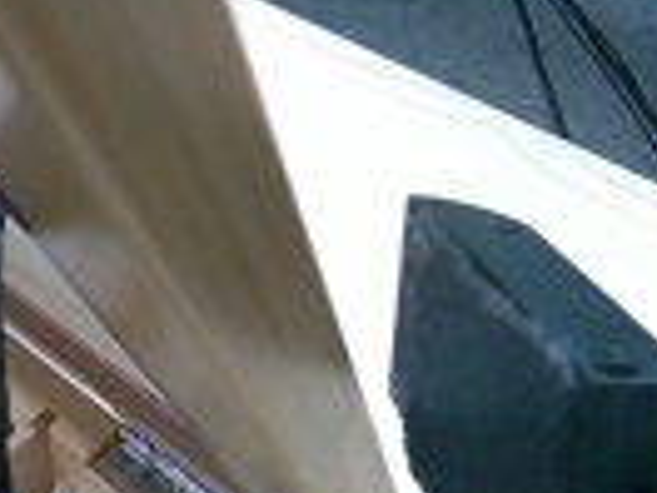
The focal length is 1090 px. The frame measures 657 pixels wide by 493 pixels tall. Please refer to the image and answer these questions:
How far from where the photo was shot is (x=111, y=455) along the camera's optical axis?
229 mm

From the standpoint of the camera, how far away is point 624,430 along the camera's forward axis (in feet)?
0.252

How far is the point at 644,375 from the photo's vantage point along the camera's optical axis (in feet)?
0.250

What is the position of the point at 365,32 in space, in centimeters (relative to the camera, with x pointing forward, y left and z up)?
(156.4, -4.6, 30.4)

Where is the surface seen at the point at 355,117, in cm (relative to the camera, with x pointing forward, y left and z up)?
(43.3, -0.9, 5.1)

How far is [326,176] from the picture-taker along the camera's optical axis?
1.339ft

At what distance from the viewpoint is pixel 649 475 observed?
7.8 cm

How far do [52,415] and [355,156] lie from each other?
210mm

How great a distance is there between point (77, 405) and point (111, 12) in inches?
7.22

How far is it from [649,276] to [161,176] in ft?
1.110

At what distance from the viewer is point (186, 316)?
8.7 cm

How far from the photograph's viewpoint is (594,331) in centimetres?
8.1

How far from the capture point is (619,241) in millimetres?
400

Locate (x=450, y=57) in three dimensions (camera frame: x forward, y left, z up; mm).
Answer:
(1537, -158, 260)

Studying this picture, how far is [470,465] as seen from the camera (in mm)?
90
